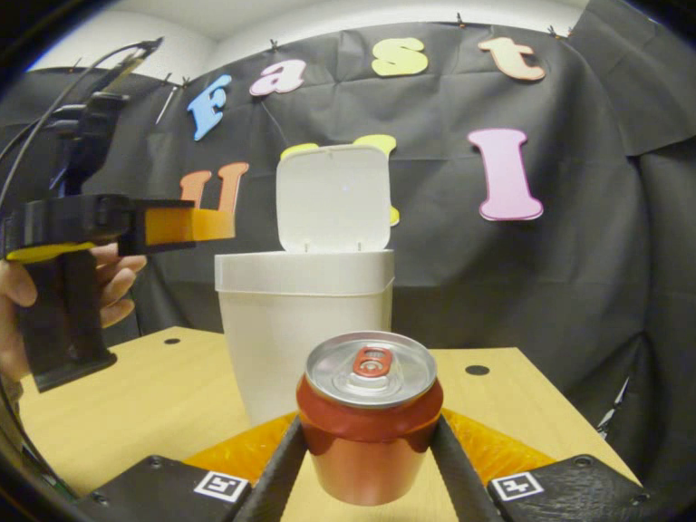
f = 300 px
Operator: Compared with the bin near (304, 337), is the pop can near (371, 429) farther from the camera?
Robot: no
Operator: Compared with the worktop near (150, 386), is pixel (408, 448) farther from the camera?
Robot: no
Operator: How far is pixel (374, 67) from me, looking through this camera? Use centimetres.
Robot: 78.6 centimetres
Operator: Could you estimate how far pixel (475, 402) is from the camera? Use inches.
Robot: 16.6 inches
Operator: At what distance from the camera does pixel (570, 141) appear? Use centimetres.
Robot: 56.2 centimetres
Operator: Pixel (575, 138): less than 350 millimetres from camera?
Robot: no
